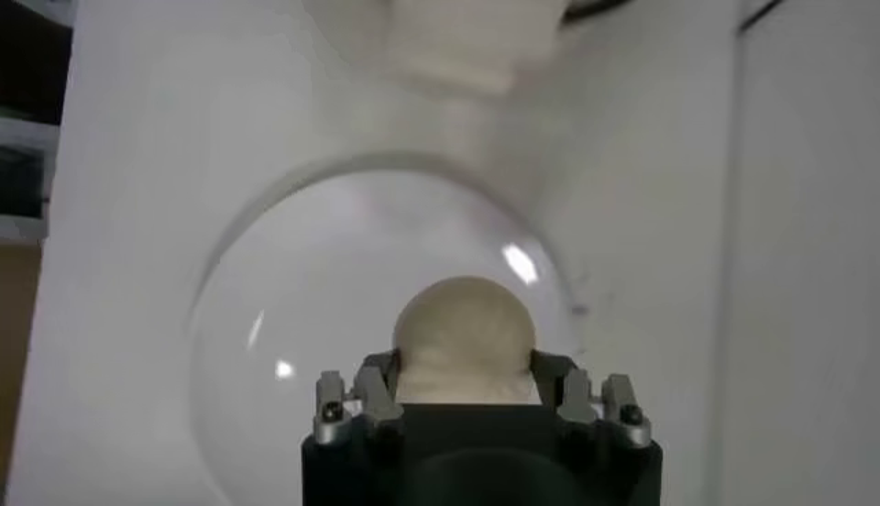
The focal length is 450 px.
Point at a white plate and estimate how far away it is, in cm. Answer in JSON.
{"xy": [377, 233], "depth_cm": 38.0}
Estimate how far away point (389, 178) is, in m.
0.390
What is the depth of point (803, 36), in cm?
46.8
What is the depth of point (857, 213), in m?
0.466
